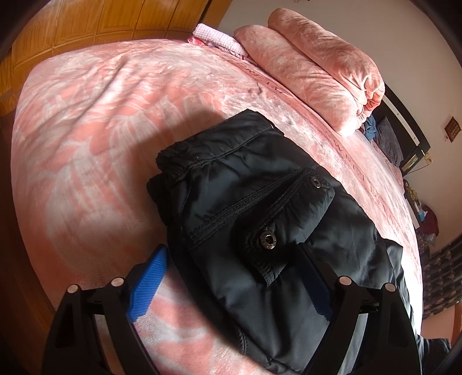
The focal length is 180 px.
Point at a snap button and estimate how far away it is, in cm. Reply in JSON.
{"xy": [267, 237], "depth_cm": 10.8}
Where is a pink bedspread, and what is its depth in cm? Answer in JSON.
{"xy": [97, 113], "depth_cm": 14.5}
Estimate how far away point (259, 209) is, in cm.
12.0
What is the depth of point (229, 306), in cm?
8.7
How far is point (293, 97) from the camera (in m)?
0.500
